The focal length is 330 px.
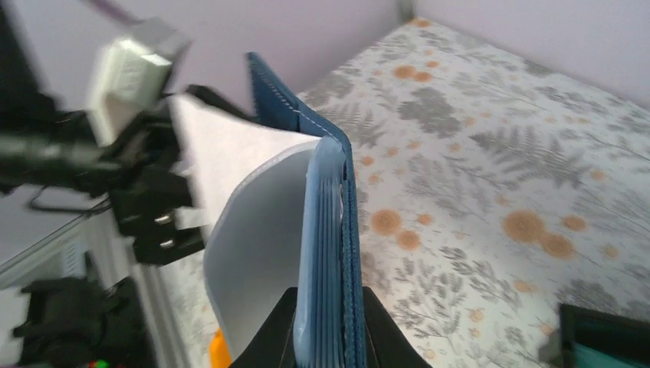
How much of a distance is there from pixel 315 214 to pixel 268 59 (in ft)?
2.08

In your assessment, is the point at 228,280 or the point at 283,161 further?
the point at 228,280

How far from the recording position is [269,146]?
11.3 cm

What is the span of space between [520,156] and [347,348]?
495 mm

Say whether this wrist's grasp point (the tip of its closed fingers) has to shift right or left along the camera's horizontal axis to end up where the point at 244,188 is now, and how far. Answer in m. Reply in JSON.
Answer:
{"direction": "left", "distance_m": 0.032}

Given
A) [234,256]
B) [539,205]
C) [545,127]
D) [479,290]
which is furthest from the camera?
[545,127]

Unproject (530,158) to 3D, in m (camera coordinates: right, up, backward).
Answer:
(0.288, 0.040, -0.459)

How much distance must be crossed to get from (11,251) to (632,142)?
102.7 centimetres

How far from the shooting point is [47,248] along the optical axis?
606 millimetres

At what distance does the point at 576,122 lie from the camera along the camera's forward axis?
1.551 ft

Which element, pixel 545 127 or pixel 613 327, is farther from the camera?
pixel 545 127

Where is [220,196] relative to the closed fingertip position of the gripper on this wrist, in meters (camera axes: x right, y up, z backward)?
(-0.043, 0.030, -0.031)

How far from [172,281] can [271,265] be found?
43.0 centimetres

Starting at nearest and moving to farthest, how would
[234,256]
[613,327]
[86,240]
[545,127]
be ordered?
[234,256]
[613,327]
[545,127]
[86,240]

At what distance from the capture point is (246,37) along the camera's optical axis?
0.59 meters

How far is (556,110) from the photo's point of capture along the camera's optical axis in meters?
0.49

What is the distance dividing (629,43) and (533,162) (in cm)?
19.5

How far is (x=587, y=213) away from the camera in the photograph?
0.40 metres

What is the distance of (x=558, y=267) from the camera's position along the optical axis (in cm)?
37.4

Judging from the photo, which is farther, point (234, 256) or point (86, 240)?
point (86, 240)

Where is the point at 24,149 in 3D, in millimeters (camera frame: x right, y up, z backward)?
(-184, 23, -198)

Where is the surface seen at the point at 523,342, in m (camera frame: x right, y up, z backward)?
(0.207, -0.163, -0.342)

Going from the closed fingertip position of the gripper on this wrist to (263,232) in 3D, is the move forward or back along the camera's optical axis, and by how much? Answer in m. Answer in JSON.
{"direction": "forward", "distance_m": 0.040}

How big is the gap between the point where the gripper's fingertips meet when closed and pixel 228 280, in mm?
67

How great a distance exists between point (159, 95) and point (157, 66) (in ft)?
0.06

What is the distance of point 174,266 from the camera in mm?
518

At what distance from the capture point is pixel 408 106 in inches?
22.76
